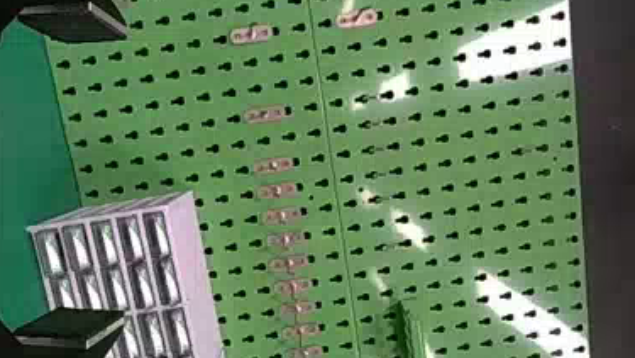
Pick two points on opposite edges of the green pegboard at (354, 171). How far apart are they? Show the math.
Real span ≈ 100.8 cm
Opposite edges: (78, 171), (576, 171)
Span in pixels = 576 - 78 = 498 px
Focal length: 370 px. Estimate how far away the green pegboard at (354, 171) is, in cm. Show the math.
Distance = focal length × real span / span in pixels = 370 × 100.8 / 498 = 74.9 cm
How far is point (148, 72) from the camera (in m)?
0.689
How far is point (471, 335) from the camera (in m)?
0.773
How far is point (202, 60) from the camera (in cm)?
68.9
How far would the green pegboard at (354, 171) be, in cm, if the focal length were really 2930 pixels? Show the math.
Distance = focal length × real span / span in pixels = 2930 × 100.8 / 498 = 593.1 cm
